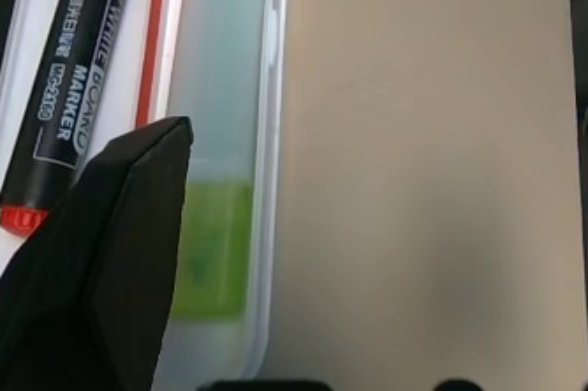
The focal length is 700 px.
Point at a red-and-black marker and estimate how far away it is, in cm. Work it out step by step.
Pixel: (57, 127)
Edges: (48, 39), (109, 57)
Apparent size = sqrt((109 - 48)**2 + (57 - 39)**2) = 64 px
Actual size ~ 1.8 cm
Distance = focal length * actual size / apparent size = 700 * 1.8 / 64 = 19.7 cm
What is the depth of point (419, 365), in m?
0.18
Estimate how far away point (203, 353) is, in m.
0.18
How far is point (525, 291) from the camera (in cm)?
18.9
